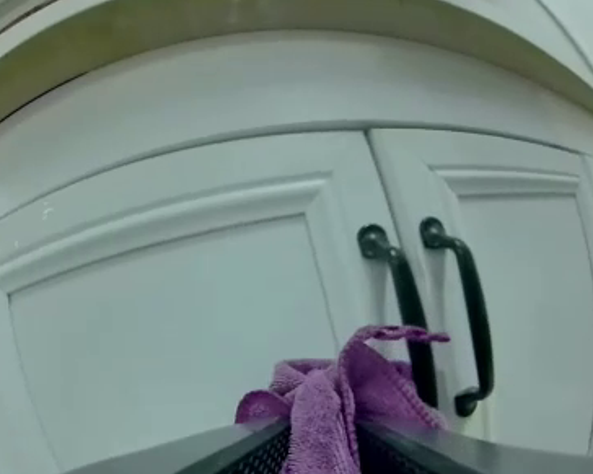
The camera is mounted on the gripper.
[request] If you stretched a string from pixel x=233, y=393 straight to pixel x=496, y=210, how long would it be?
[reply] 21.3 centimetres
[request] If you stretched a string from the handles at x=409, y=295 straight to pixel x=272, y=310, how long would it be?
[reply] 7.1 centimetres
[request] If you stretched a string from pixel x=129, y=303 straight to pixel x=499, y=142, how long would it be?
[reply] 28.0 centimetres
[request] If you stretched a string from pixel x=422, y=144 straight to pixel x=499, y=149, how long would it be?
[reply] 8.1 centimetres
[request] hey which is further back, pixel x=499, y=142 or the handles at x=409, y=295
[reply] pixel x=499, y=142
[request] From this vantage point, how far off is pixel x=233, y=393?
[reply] 10.6 centimetres
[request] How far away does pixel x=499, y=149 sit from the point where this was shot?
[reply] 16.4 centimetres
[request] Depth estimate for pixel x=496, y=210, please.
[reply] 15.3 centimetres
